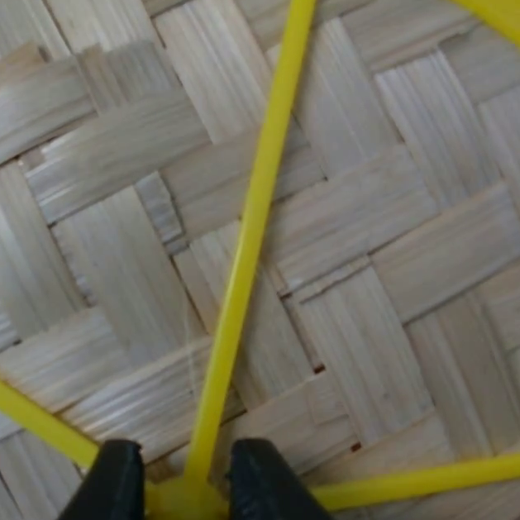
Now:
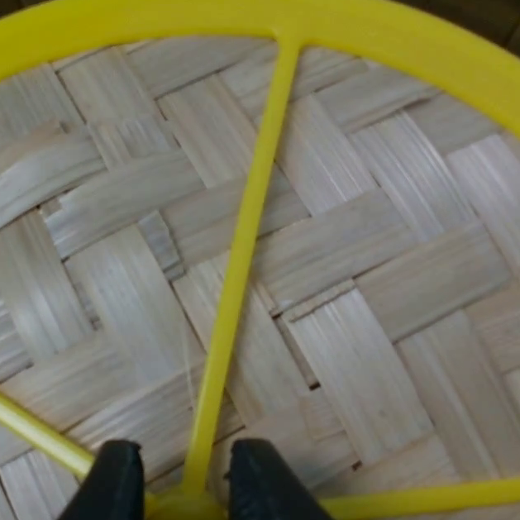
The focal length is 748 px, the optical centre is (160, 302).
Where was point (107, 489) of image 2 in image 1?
on the gripper
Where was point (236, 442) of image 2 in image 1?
on the gripper
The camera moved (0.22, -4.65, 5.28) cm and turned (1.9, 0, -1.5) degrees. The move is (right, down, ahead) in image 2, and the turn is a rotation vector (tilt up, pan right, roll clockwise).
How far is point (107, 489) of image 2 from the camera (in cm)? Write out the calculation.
In image 1: it moves with the camera, so can't triangulate
Depth ~ 9.7 cm
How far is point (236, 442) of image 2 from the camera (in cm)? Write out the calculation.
In image 1: it moves with the camera, so can't triangulate
Depth ~ 11.4 cm
